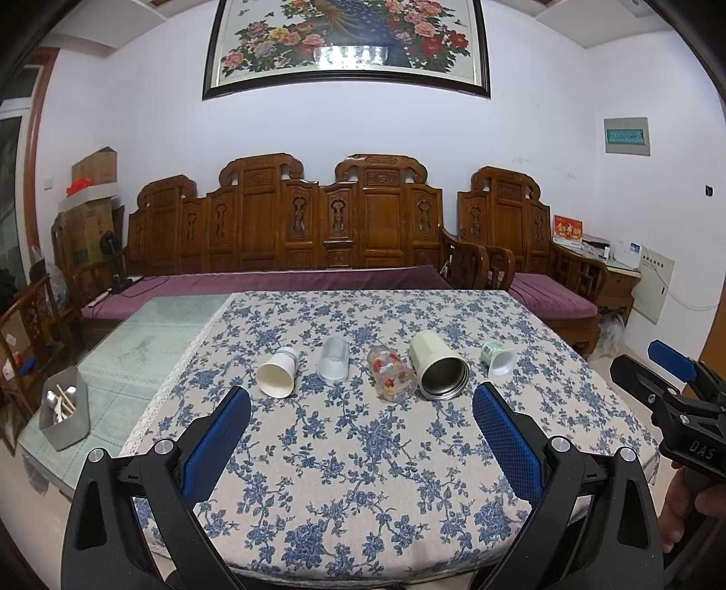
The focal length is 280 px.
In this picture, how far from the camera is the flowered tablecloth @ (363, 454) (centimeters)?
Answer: 36.5
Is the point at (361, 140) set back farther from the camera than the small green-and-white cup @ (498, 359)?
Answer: Yes
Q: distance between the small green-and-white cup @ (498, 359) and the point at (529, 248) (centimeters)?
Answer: 139.6
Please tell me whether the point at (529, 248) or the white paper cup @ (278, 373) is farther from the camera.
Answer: point at (529, 248)
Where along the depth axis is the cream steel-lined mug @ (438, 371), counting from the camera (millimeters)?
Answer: 471
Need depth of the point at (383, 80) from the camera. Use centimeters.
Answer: 122.8
